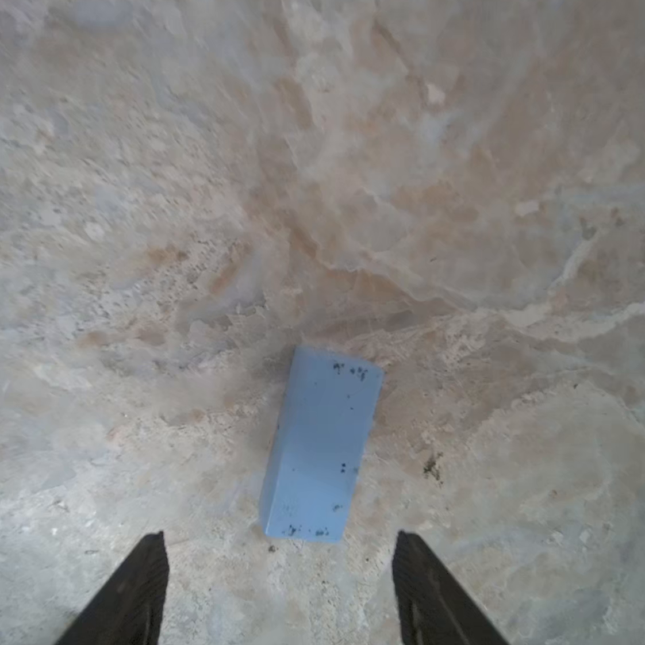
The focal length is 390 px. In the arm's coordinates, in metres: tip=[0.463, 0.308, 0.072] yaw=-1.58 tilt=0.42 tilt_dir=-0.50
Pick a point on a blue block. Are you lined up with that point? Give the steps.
Blue block: at (323, 428)
Going straight down, the gripper lands at: (246, 469)
Error right in the picture ~ 0.025 m
Error up in the picture ~ 0.017 m
Picture right, in the arm's axes = (cos(yaw), sin(yaw)) = (cos(-1.58), sin(-1.58)) = (-0.009, -1.000)
Picture up, in the arm's axes = (-sin(yaw), cos(yaw)) = (1.000, -0.009)
Move = error right * picture right + error up * picture up = 0.025 * (-0.009, -1.000) + 0.017 * (1.000, -0.009) = (0.017, -0.025) m
Target = tip + move = (0.463, 0.308) + (0.017, -0.025) = (0.480, 0.283) m
Length of the move = sqrt(0.017**2 + (-0.025)**2) = 0.030 m
Lined up (within 0.02 m)? 0.030 >= 0.02, so no
